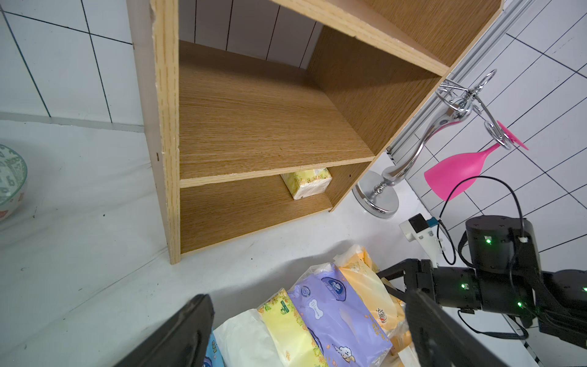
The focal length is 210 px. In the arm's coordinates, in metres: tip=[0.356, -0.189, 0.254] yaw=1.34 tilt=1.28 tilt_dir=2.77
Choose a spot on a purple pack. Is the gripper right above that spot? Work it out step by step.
Purple pack: pixel (351, 339)
Where the gripper would land: (228, 356)
Error right in the picture ≈ 0.153 m
Error up in the picture ≈ 0.023 m
Picture right, in the arm's axes = (cos(yaw), sin(yaw)) = (cos(1.34), sin(1.34)) = (0.229, 0.973)
Picture up, in the arm's axes = (-sin(yaw), cos(yaw)) = (-0.973, 0.229)
Move = error right * picture right + error up * picture up = 0.153 * (0.229, 0.973) + 0.023 * (-0.973, 0.229) = (0.013, 0.154) m
New position = tip + move = (0.356, -0.189) + (0.013, 0.154) = (0.369, -0.035) m
Length of the move = sqrt(0.013^2 + 0.154^2) = 0.155 m
Lined up (within 0.02 m)? 0.155 >= 0.02, so no
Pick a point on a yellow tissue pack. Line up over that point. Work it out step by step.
Yellow tissue pack: pixel (298, 350)
Where the gripper would land: (228, 356)
Error right in the picture ≈ 0.077 m
Error up in the picture ≈ 0.008 m
Picture right, in the arm's axes = (cos(yaw), sin(yaw)) = (cos(1.34), sin(1.34)) = (0.229, 0.973)
Picture up, in the arm's axes = (-sin(yaw), cos(yaw)) = (-0.973, 0.229)
Move = error right * picture right + error up * picture up = 0.077 * (0.229, 0.973) + 0.008 * (-0.973, 0.229) = (0.010, 0.077) m
New position = tip + move = (0.356, -0.189) + (0.010, 0.077) = (0.366, -0.112) m
Length of the move = sqrt(0.010^2 + 0.077^2) = 0.078 m
Lined up before moving (within 0.02 m)? 0.078 >= 0.02, so no
